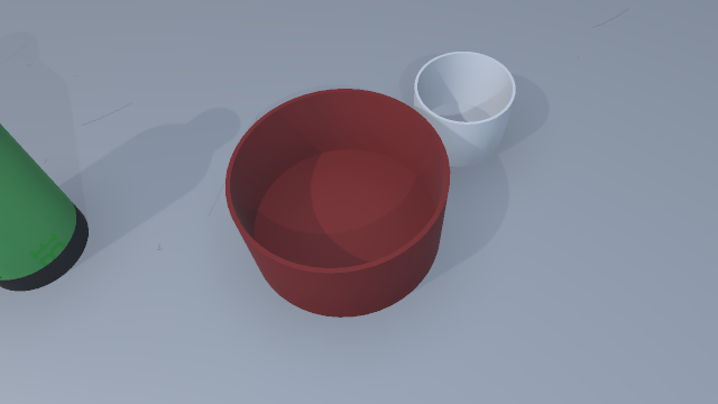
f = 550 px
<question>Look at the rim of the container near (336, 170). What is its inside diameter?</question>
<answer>0.11 m</answer>
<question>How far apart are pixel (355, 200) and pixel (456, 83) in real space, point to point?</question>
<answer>0.10 m</answer>
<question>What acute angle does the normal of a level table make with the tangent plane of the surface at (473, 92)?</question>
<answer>5 degrees</answer>
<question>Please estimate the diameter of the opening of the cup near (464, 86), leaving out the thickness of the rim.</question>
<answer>0.05 m</answer>
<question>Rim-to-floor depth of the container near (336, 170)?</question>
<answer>0.05 m</answer>
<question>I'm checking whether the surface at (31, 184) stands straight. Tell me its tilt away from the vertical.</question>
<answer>0 degrees</answer>
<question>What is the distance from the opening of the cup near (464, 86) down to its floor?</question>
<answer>0.04 m</answer>
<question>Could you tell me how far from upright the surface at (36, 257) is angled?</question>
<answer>0 degrees</answer>
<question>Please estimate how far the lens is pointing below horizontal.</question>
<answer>57 degrees</answer>
